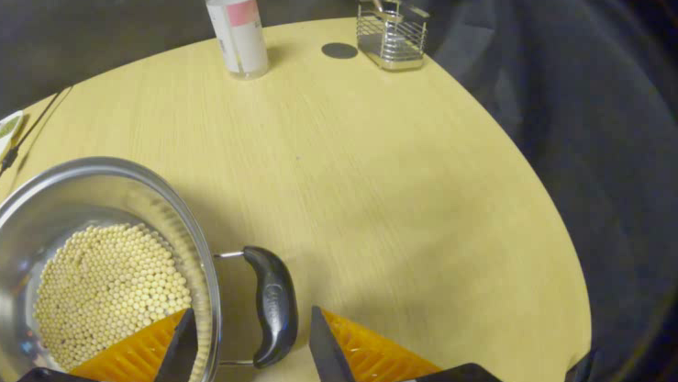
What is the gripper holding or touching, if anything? Nothing that can be seen
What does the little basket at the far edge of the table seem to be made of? It seems to be made of metal wire.
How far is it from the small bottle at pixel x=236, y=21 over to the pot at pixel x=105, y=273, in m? 0.345 meters
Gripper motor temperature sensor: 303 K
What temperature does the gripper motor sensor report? 303 K
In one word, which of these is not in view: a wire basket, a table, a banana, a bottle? Banana
